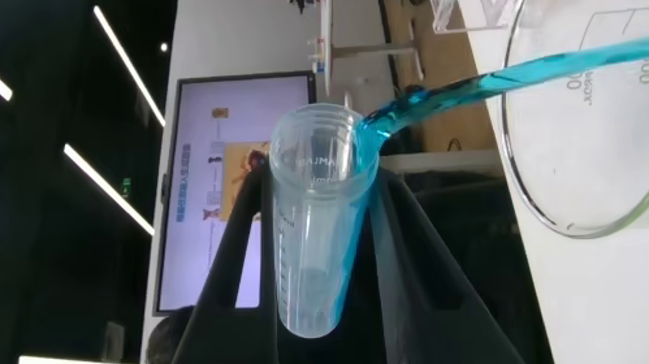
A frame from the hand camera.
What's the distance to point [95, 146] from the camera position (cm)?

489.5

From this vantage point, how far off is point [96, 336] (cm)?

449.6

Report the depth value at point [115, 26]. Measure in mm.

5456

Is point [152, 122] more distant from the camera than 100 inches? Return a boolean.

True

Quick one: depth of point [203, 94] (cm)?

336.8

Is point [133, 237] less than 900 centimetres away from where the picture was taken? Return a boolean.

True

